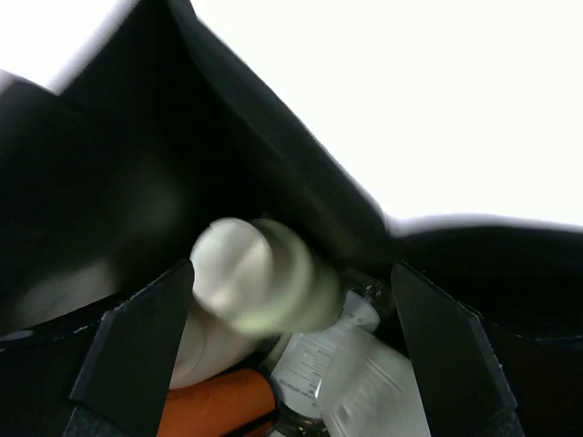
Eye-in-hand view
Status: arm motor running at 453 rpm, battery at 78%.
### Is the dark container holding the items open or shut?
Open

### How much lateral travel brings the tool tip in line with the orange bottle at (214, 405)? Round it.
0.06 m left

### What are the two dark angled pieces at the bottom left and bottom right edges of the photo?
They are the fingers of the gripper.

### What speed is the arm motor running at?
The arm motor is running at 453 rpm.

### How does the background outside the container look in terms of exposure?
Very bright and overexposed

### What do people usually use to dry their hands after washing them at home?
A towel

